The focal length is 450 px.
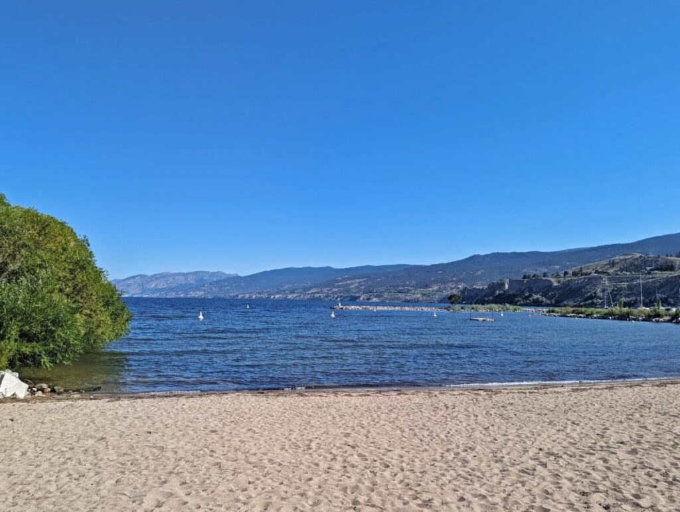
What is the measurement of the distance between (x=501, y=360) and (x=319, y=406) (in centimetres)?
1629

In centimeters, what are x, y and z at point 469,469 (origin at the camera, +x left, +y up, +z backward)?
(-231, -380, -795)

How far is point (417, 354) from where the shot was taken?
28.7 meters

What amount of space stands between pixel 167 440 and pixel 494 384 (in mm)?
13945

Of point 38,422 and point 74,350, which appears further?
point 74,350

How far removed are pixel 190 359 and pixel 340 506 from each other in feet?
67.4

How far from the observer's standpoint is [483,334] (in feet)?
153

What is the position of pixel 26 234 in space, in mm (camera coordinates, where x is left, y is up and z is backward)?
(14591, 1019, -20797)

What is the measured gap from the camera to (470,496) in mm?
6781

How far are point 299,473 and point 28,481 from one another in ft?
14.2

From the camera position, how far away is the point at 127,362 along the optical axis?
78.5 ft

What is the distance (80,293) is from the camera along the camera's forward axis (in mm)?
23672

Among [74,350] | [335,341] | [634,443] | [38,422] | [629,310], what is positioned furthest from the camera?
[629,310]

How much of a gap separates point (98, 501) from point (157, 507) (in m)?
0.94

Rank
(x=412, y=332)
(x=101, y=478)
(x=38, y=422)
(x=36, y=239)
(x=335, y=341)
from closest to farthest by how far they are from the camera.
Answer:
(x=101, y=478) < (x=38, y=422) < (x=36, y=239) < (x=335, y=341) < (x=412, y=332)

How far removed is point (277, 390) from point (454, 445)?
9183mm

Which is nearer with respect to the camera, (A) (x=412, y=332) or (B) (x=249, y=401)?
(B) (x=249, y=401)

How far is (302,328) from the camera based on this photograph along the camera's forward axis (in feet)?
166

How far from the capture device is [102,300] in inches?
1024

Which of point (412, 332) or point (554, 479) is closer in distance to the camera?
point (554, 479)

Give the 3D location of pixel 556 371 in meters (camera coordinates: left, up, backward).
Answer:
(-11.04, -5.89, -22.78)

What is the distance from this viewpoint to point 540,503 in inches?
257

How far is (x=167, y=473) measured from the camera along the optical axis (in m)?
7.63
